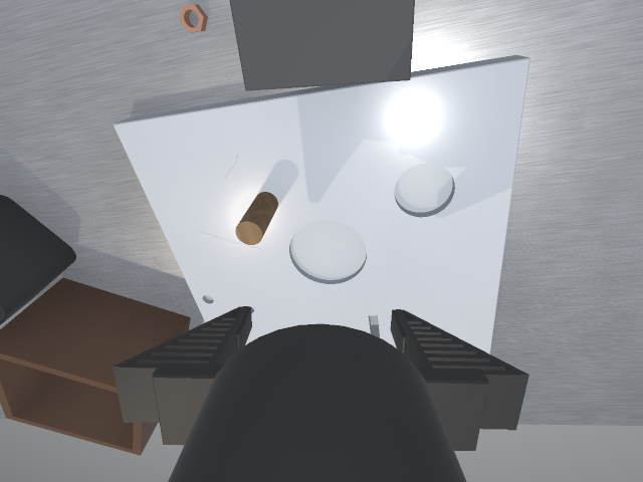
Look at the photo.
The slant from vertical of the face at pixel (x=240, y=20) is 89°.
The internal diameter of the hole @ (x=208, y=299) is 0.7 cm.
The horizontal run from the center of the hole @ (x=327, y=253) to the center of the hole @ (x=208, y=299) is 8.7 cm.
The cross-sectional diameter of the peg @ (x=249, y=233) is 1.2 cm.
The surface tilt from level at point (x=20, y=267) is 90°.
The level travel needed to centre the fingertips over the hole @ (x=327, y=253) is 0.5 cm.
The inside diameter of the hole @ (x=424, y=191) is 2.8 cm.
